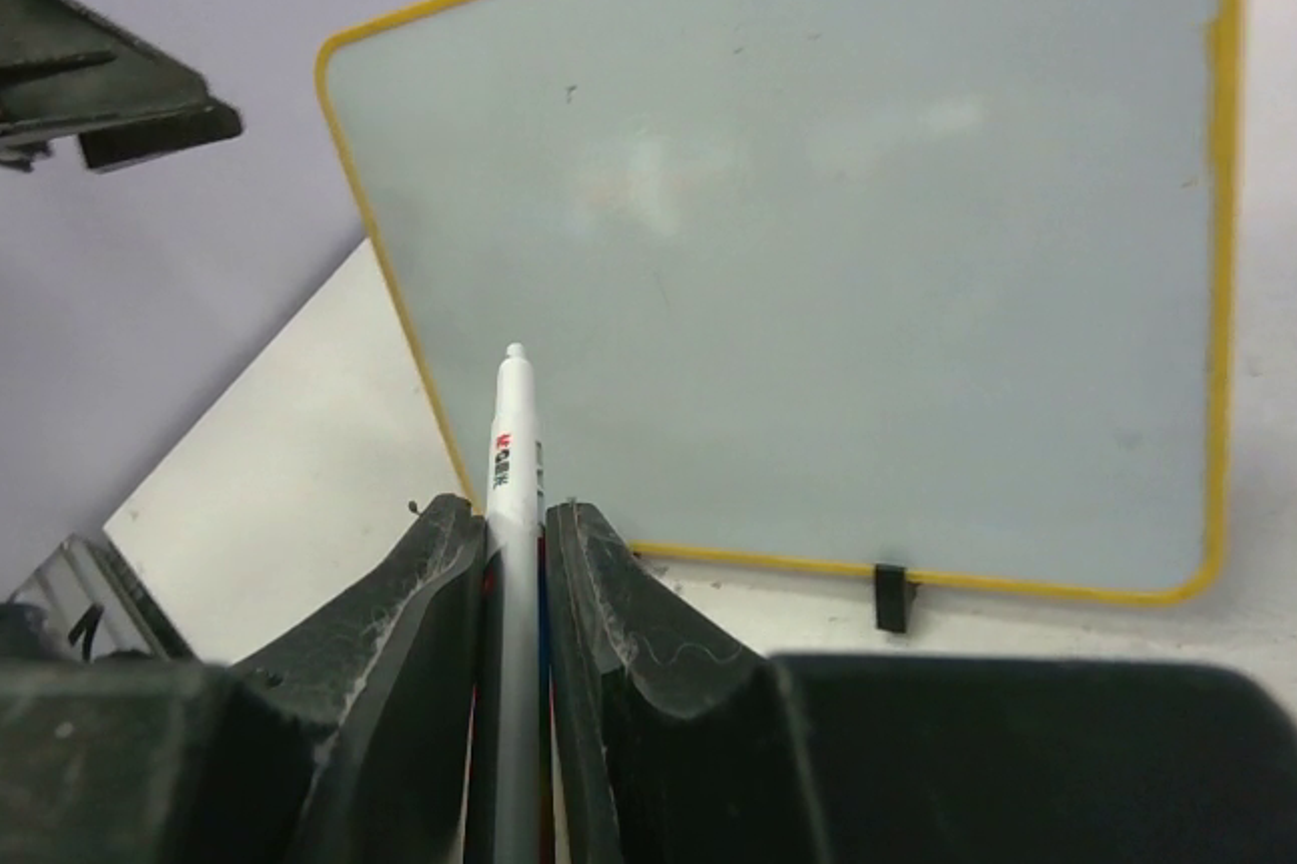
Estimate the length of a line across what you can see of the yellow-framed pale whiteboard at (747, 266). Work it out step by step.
Physical span: about 34.4 cm
Endpoints: (381, 266), (1231, 266)
Apparent span = 1231 - 381 = 850 px
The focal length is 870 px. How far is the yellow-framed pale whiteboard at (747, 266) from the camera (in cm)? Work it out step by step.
Depth = focal length * physical span / apparent span = 870 * 34.4 / 850 = 35.2 cm
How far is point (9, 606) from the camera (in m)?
0.51
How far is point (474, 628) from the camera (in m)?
0.11
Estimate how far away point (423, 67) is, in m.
0.38
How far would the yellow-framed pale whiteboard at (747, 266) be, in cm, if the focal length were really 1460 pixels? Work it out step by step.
Depth = focal length * physical span / apparent span = 1460 * 34.4 / 850 = 59.1 cm
